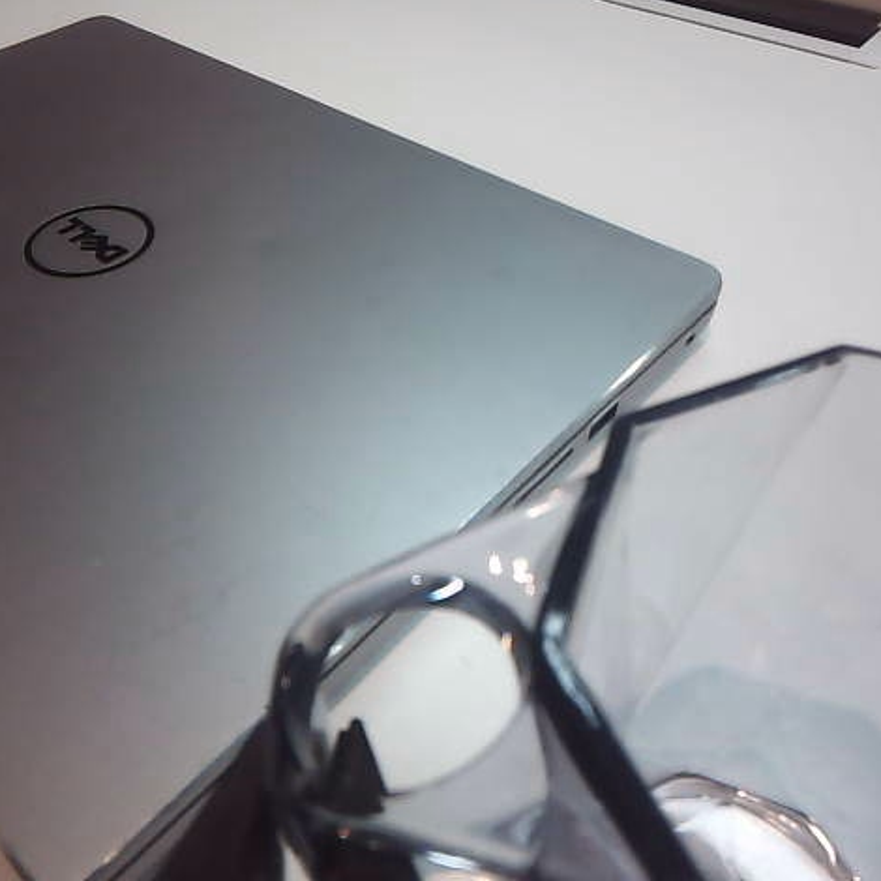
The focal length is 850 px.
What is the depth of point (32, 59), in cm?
35.1
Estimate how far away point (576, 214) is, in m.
0.258
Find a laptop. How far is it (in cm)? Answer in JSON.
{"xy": [162, 345], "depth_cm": 22.6}
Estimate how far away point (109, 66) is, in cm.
34.2
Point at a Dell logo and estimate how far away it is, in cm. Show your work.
Position in the image: (90, 238)
Edges: (26, 248), (152, 233)
Apparent size = sqrt((152 - 26)^2 + (248 - 233)^2) = 127 px
Real size ≈ 3.8 cm
Distance from the camera = focal length * real size / apparent size = 850 * 3.8 / 127 = 25.4 cm
